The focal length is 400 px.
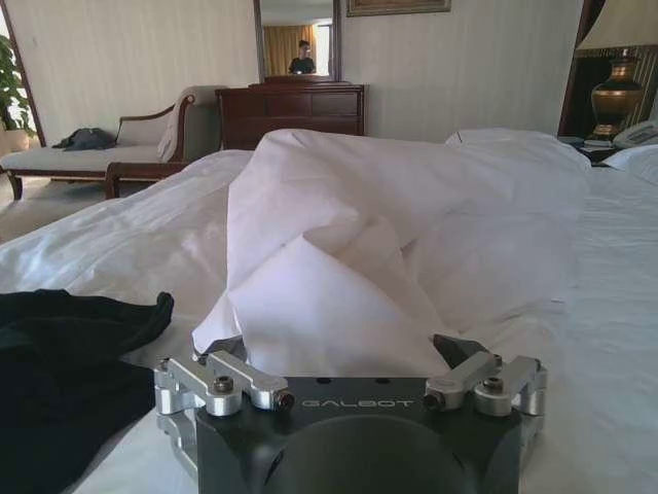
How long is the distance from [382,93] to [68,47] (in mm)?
2907

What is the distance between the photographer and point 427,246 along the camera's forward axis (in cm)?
35.8

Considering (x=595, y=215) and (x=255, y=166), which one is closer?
(x=255, y=166)

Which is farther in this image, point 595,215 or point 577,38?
point 577,38

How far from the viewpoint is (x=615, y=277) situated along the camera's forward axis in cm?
75.0

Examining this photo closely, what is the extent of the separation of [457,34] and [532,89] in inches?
29.08

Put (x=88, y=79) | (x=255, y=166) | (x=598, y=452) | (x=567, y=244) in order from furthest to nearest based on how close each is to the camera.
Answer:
(x=88, y=79)
(x=567, y=244)
(x=598, y=452)
(x=255, y=166)

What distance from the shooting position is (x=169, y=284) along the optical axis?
2.208 ft

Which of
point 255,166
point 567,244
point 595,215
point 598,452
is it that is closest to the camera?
point 255,166

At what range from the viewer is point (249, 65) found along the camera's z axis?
11.349 ft

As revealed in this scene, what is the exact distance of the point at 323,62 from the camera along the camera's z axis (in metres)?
3.331

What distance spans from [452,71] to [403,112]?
0.491 metres

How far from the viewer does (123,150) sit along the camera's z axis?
11.410ft

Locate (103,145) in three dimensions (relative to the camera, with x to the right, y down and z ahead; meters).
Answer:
(-2.010, -0.947, 3.623)

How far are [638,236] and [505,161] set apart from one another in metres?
0.771

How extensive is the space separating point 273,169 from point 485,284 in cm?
27.7

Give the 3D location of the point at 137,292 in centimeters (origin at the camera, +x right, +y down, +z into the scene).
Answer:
(-30.5, 6.9, 65.1)

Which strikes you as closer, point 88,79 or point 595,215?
point 595,215

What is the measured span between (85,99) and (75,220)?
11.721 feet

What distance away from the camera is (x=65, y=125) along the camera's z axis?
395.9cm

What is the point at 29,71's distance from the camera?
3.812 m

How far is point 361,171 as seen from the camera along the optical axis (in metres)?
0.289

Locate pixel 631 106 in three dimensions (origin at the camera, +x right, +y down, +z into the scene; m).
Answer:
(1.515, -0.709, 1.974)
